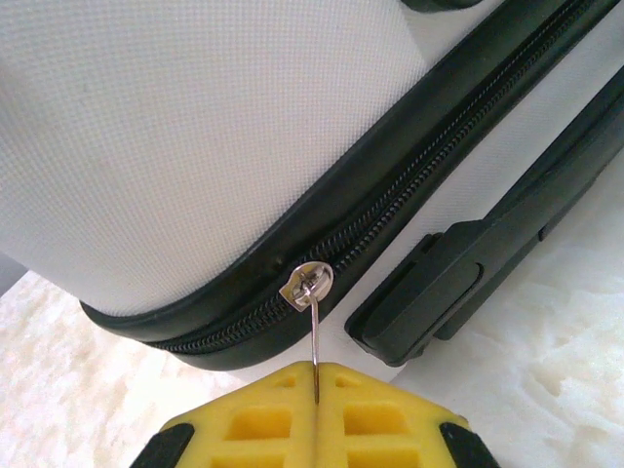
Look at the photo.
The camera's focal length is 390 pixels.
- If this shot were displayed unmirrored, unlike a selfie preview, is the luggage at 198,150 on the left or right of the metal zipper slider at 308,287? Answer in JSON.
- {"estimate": "left"}
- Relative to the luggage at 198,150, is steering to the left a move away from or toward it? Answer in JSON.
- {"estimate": "toward"}
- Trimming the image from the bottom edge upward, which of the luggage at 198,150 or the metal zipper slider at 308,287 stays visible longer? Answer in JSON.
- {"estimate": "the luggage"}
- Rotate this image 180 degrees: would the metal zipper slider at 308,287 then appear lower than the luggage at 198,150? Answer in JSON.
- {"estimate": "no"}
